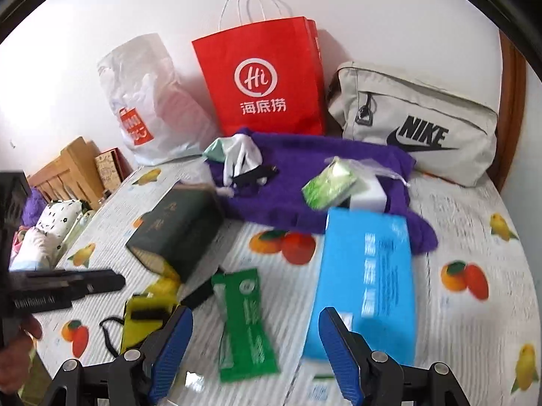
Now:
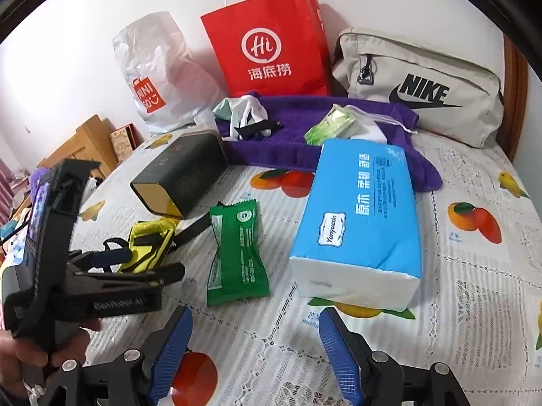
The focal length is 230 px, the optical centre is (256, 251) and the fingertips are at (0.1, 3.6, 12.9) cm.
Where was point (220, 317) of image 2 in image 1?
[234, 392]
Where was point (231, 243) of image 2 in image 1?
[237, 318]
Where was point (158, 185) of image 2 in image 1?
[157, 254]
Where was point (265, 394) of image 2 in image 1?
out of view
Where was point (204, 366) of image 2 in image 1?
out of view
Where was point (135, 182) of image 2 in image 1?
[130, 243]
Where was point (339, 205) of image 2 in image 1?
[346, 303]
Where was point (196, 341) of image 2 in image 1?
out of view
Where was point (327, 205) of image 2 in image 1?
[335, 302]
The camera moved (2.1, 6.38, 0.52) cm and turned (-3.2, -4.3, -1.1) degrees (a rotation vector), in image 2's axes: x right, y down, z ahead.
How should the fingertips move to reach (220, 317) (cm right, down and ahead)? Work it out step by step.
Match in image 1: (234, 392)
Lens distortion: too large to triangulate
Depth by eye ≈ 18.7 cm
Right of the camera ≈ -3.0 cm
Down from the camera ≈ 5.5 cm
Offset = (right, down, depth) - fingertips = (-3.0, 5.5, 18.7) - (0.1, 3.6, 12.9) = (-3.1, 1.9, 5.8) cm
Would closing now pinch that exact spot? no
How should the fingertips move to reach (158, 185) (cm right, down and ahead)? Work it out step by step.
Match in image 1: (157, 254)
Lens distortion: too large to triangulate
Depth by eye ≈ 23.4 cm
Right of the camera ≈ -10.9 cm
Down from the camera ≈ -7.4 cm
Offset = (right, down, depth) - fingertips = (-10.9, -7.4, 23.4) - (0.1, 3.6, 12.9) = (-11.0, -11.0, 10.5) cm
Would closing now pinch that exact spot? no
